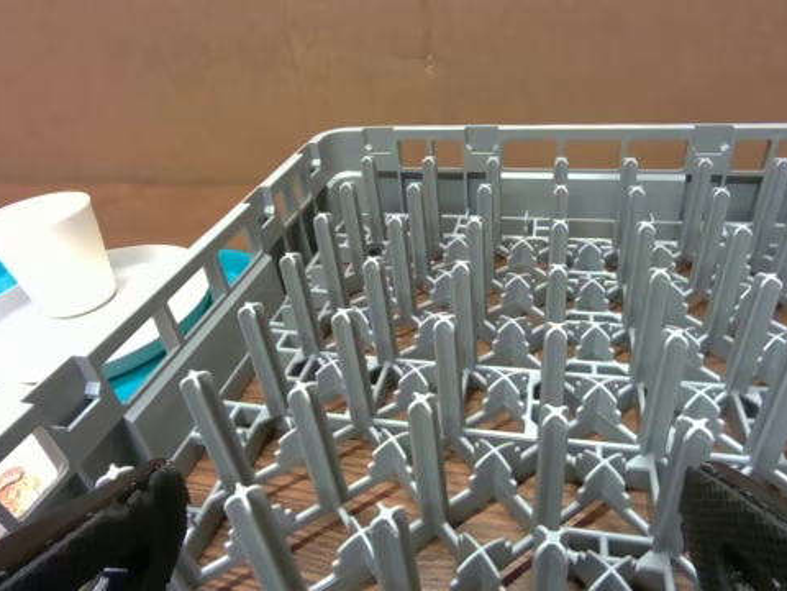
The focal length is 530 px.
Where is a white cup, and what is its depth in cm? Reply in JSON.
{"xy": [38, 232], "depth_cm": 38.7}
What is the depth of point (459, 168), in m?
0.491
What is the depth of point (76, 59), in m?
0.646
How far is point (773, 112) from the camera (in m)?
0.513
